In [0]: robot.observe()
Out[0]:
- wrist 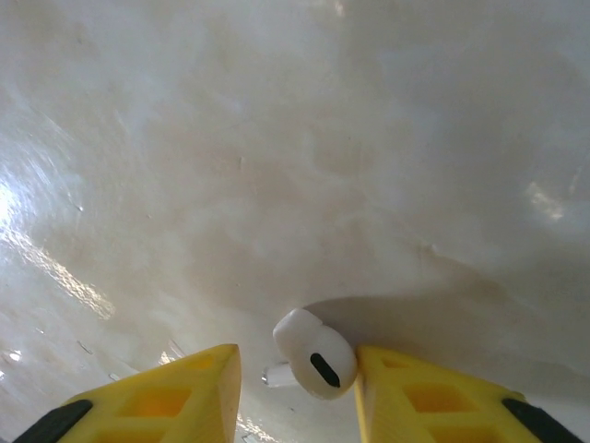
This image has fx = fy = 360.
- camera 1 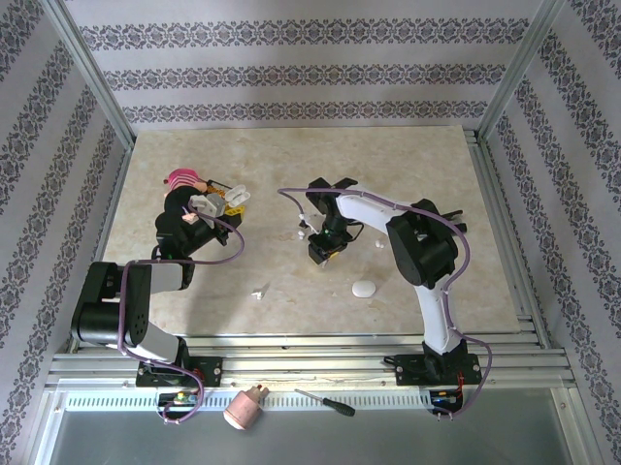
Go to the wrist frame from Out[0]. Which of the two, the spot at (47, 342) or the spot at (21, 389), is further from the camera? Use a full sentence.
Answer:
Given the spot at (47, 342) and the spot at (21, 389), the farther one from the lens is the spot at (21, 389).
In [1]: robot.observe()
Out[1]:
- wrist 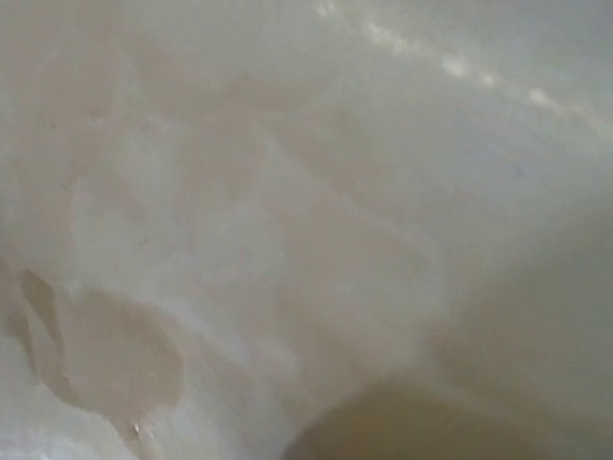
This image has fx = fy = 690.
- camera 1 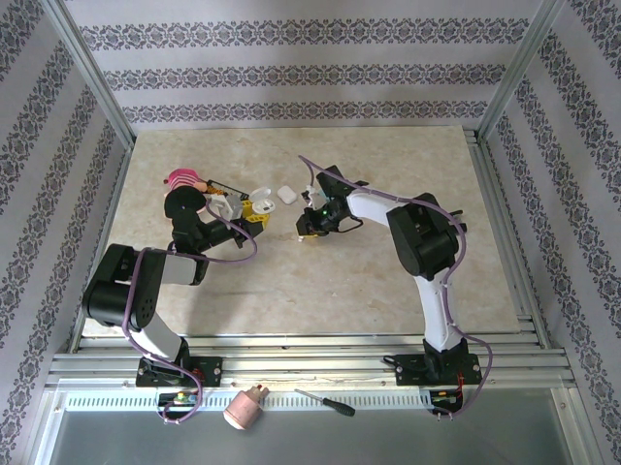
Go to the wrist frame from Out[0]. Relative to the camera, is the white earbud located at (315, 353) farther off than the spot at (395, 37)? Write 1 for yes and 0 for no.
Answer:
1
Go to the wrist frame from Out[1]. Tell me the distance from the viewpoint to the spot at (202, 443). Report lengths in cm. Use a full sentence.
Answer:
The estimated depth of the spot at (202, 443) from the camera is 10.2 cm.
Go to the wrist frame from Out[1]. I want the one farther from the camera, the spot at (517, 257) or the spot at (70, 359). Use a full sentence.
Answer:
Checking the spot at (517, 257) against the spot at (70, 359), the farther from the camera turns out to be the spot at (70, 359).
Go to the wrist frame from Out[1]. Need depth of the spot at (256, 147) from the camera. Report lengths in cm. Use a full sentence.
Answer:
From where the picture was taken, the spot at (256, 147) is about 8.9 cm away.
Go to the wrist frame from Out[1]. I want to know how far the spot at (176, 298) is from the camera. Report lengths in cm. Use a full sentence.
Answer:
The camera sees the spot at (176, 298) at a depth of 10.1 cm.
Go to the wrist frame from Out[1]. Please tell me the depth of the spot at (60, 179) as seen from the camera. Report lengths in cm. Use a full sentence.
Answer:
Looking through the camera, the spot at (60, 179) is about 11.0 cm away.
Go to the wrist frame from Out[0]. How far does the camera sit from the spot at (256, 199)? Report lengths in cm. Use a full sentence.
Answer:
The spot at (256, 199) appears at a camera distance of 8.2 cm.
